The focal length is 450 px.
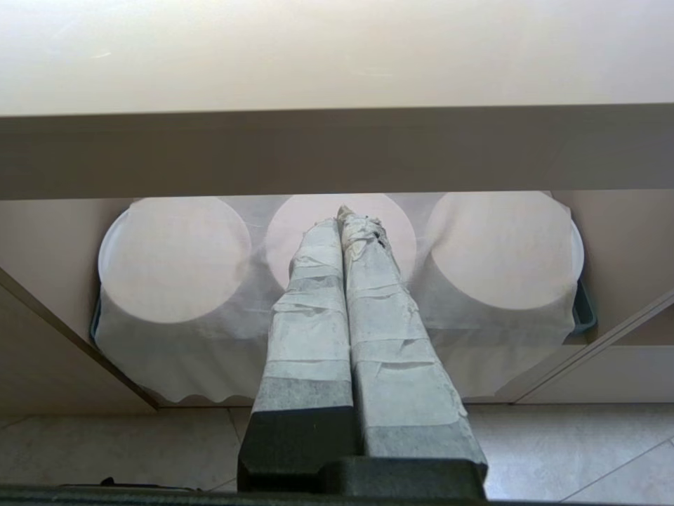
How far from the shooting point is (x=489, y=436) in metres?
1.039

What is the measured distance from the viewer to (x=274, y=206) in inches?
29.65

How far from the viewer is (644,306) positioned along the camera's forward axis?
641 millimetres

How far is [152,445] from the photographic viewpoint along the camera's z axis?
38.98 inches

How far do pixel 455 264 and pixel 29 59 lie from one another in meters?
0.596

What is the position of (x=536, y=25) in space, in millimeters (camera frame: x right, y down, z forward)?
(151, -173, 351)

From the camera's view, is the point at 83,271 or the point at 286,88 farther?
the point at 83,271

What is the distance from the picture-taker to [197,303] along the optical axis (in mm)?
667

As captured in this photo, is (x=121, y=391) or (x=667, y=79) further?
(x=121, y=391)

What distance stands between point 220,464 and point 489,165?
0.901 metres

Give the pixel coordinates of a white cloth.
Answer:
[337,331]

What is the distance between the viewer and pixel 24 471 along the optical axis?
3.103 ft

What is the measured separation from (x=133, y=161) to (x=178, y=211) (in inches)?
17.18

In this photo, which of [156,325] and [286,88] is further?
[156,325]

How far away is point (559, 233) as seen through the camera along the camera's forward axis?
744 mm

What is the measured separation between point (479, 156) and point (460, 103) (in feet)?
0.203

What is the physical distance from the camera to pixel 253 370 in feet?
2.477

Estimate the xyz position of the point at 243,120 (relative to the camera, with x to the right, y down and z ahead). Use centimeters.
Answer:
(-6.2, -8.7, 29.4)
